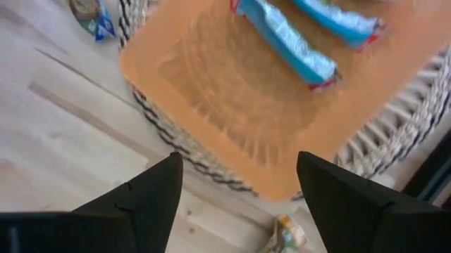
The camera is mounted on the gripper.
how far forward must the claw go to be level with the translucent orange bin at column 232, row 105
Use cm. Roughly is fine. 15 cm forward.
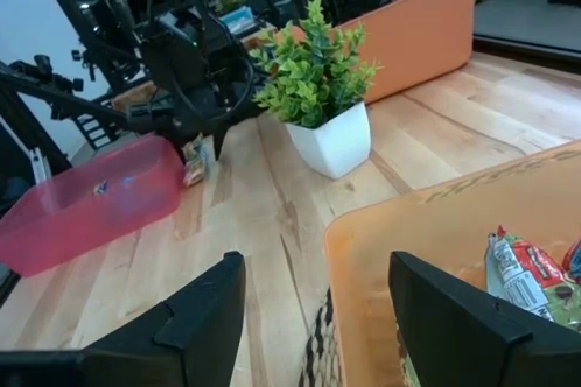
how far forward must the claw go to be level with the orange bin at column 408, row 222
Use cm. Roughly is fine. 12 cm forward.
